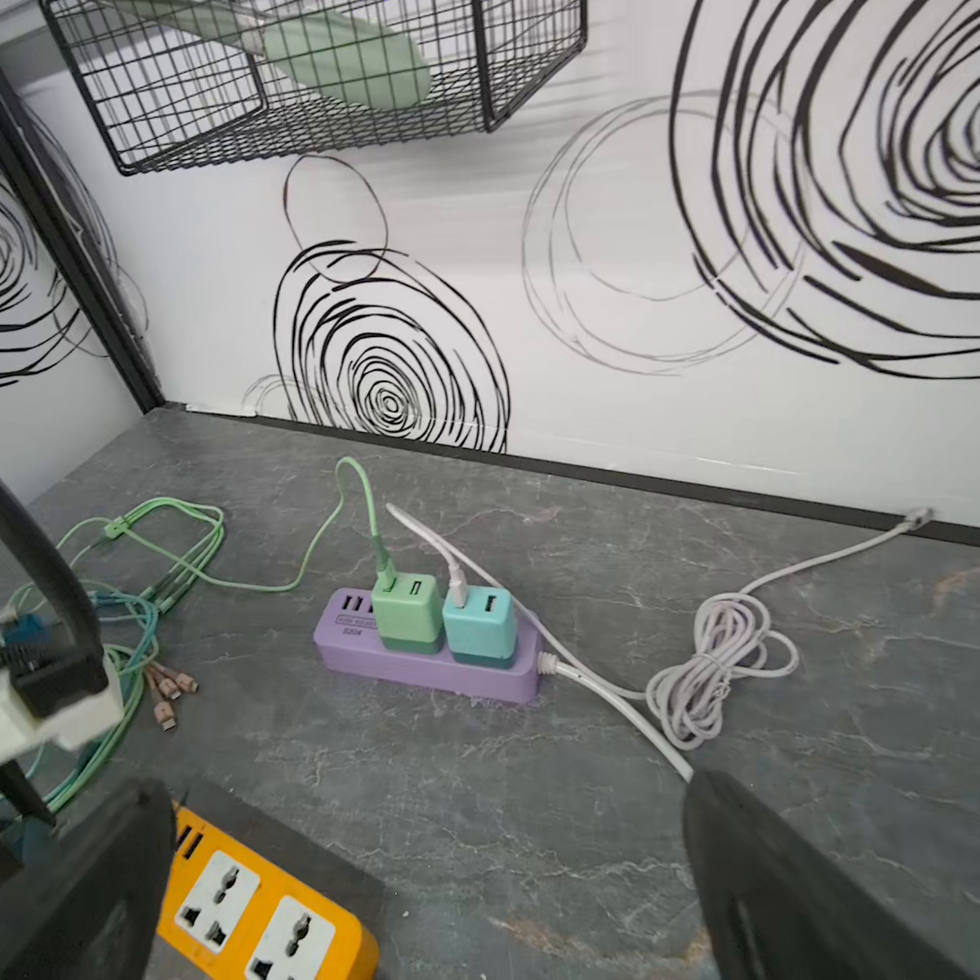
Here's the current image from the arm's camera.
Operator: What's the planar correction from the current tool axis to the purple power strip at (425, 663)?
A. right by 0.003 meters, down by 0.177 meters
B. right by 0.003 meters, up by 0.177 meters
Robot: A
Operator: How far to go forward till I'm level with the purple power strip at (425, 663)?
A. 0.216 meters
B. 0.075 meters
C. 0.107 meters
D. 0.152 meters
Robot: A
